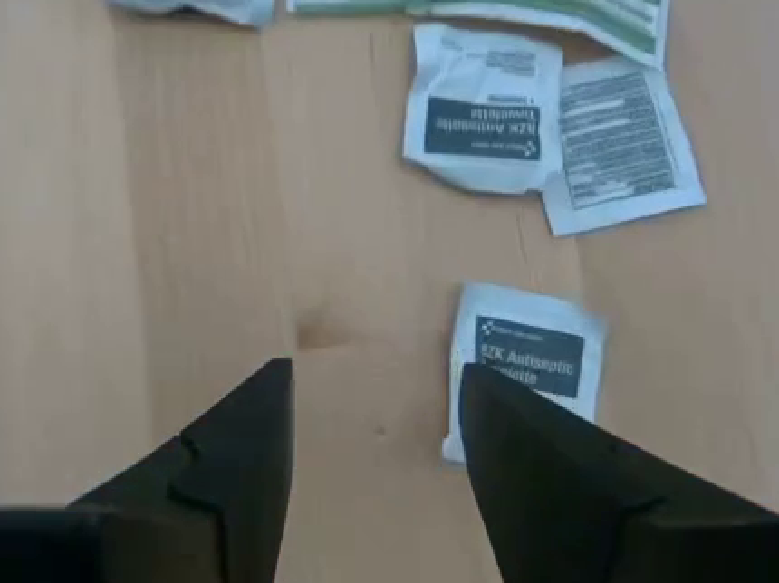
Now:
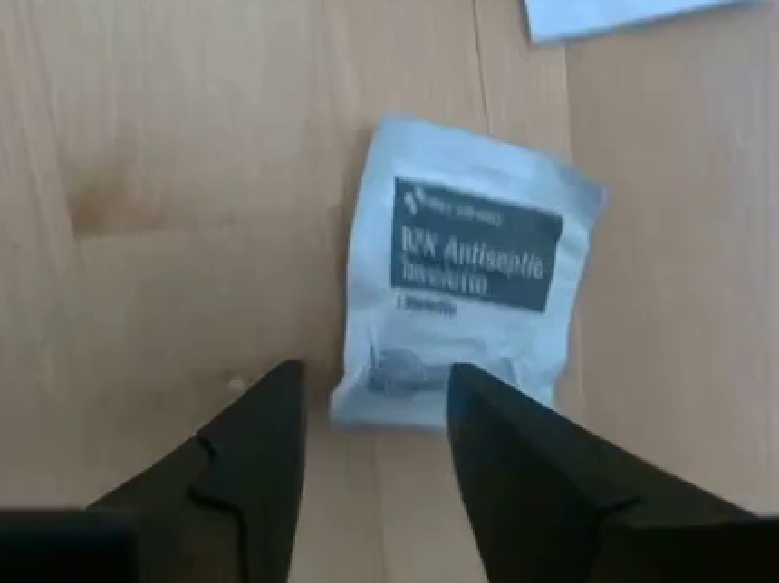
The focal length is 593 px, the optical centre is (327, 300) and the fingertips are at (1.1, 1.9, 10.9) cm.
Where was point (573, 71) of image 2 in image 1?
[582, 253]
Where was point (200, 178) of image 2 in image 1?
[364, 315]
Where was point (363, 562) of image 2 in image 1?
[457, 561]
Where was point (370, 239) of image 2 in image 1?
[463, 350]
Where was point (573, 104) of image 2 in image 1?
[584, 271]
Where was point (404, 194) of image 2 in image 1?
[482, 324]
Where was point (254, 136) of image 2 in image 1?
[394, 293]
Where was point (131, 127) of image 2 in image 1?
[328, 284]
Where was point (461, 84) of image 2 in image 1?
[512, 262]
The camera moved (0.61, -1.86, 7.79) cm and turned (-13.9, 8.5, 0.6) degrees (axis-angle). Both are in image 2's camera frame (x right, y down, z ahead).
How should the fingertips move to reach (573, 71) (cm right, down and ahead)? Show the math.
Same point in image 1: (582, 253)
Lens distortion: small
With the camera's turn undone = (582, 253) rotated by (13.9, -8.5, -0.6) degrees = (491, 106)
Parallax in x = 491 - 573 = -82 px
Pixels from centre = 491 - 327 = 164 px
Depth = (focal length * move right - pixels from centre * move ahead) / parallax = (593 * 0.61 - 164 * 7.79) / (-82) = (361.73 - 1277.56) / (-82) = -915.83 / (-82) = 11.2 cm
Right of the camera = (x - centre x) * depth / focal length = (573 - 327) * 11.2 / 593 = 4.6 cm
Down from the camera = (y - centre y) * depth / focal length = (71 - 300) * 11.2 / 593 = -4.3 cm
From the fingertips = (right, down, depth) - fingertips = (4.6, -4.3, 11.2) - (1.1, 1.9, 10.9) = (3.5, -6.2, 0.3) cm
If I closed now, would that point be between the fingertips? no
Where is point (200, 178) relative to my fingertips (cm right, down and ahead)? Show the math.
Same point in image 1: (364, 315)
Lens distortion: small
With the camera's turn undone = (364, 315) rotated by (13.9, -8.5, -0.6) degrees = (275, 169)
Parallax in x = 275 - 200 = 75 px
Pixels from centre = 275 - 327 = -52 px
Depth = (focal length * move right - pixels from centre * move ahead) / parallax = (593 * 0.61 - (-52) * 7.79) / 75 = (361.73 - (-405.08)) / 75 = 766.81 / 75 = 10.2 cm
Right of the camera = (x - centre x) * depth / focal length = (200 - 327) * 10.2 / 593 = -2.2 cm
Down from the camera = (y - centre y) * depth / focal length = (178 - 300) * 10.2 / 593 = -2.1 cm
From the fingertips = (right, down, depth) - fingertips = (-2.2, -2.1, 10.2) - (1.1, 1.9, 10.9) = (-3.3, -4.0, -0.7) cm
If I closed now, would that point be between the fingertips? no
